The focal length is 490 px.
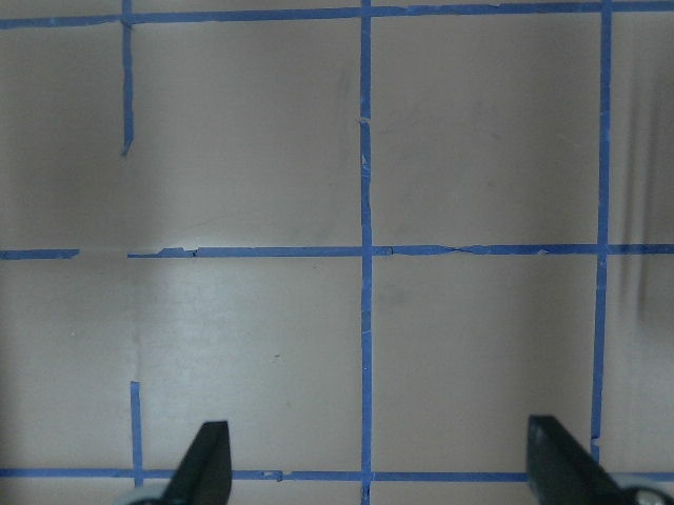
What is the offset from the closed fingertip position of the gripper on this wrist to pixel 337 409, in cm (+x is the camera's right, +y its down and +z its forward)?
(-1.4, 10.7, 35.2)

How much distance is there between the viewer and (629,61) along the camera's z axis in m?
0.477

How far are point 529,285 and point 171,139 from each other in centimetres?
39.3

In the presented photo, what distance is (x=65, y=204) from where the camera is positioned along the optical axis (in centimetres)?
50.8

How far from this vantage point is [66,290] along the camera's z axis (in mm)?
514

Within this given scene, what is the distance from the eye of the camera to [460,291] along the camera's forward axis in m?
0.499

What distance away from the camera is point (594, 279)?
0.493 metres

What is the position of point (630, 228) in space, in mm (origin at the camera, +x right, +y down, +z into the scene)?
(291, -24, 488)

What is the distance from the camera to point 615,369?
49.9 cm

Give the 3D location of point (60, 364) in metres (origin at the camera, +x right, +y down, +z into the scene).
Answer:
(-0.296, 0.119, 0.520)

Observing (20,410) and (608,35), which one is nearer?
(608,35)

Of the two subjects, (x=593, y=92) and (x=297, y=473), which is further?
(x=297, y=473)

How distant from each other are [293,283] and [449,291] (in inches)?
6.29

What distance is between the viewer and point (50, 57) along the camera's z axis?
0.498 m

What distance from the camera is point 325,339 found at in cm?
50.8

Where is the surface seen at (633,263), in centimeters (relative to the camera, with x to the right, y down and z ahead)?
(29.5, 1.1, 49.1)

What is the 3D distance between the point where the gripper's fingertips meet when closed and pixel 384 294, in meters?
0.344

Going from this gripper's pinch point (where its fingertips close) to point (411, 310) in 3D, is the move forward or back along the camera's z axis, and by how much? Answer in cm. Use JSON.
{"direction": "forward", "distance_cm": 34.2}

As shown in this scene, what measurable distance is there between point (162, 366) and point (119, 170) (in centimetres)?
20.8

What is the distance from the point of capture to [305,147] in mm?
495

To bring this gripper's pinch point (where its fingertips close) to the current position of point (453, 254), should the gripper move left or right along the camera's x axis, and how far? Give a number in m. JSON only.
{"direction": "right", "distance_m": 0.104}

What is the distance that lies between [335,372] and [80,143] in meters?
0.354

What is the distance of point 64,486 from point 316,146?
0.456 metres

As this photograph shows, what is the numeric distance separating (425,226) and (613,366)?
0.240 meters
